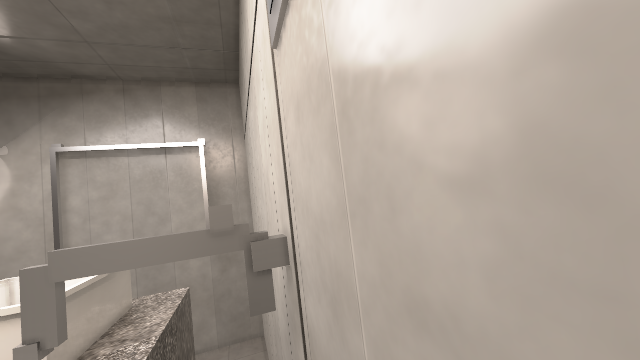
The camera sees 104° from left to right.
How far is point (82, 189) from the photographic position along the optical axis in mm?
2129

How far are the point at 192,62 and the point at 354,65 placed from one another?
238.8 cm

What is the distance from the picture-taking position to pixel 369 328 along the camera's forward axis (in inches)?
10.80

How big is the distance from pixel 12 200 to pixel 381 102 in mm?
3057

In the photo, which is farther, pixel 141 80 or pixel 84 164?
pixel 141 80

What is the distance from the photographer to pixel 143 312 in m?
1.100

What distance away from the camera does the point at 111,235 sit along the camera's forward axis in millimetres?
2160

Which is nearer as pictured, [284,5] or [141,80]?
[284,5]

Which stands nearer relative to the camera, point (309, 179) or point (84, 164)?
point (309, 179)

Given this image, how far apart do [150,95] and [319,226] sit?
2.656 m

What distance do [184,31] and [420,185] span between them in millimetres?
2174

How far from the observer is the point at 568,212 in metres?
0.099

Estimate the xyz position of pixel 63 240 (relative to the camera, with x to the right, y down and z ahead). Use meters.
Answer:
(-2.099, 0.495, 2.058)

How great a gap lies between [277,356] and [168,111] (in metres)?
2.261

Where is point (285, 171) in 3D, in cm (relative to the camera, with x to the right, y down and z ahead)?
(-8.7, -2.1, 63.2)

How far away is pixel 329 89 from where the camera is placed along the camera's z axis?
32.0 centimetres

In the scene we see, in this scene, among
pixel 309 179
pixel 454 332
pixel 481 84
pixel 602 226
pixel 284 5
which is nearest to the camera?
pixel 602 226

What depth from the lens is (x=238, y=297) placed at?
2418 millimetres

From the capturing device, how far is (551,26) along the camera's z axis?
99mm

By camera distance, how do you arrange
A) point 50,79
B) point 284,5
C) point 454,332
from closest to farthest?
point 454,332
point 284,5
point 50,79

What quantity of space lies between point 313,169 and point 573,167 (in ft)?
1.108

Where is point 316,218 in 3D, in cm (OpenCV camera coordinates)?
(-0.6, 6.5, 42.6)

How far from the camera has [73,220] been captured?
2.090 m
